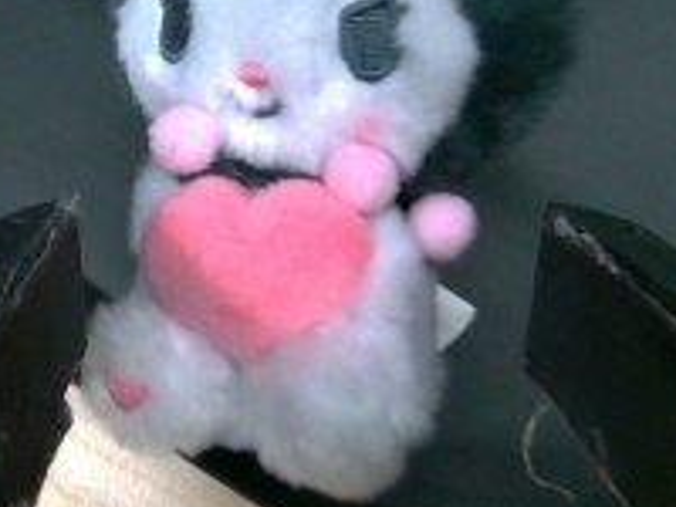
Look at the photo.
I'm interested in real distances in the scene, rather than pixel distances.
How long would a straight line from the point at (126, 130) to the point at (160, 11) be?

4.6 cm

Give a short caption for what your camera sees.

Fluffy plush toy between gripper jaws

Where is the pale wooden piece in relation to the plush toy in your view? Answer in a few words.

Below the plush toy, at lower left

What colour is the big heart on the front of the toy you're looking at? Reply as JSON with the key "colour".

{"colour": "pink"}

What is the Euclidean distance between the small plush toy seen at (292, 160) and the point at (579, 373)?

4.6 cm

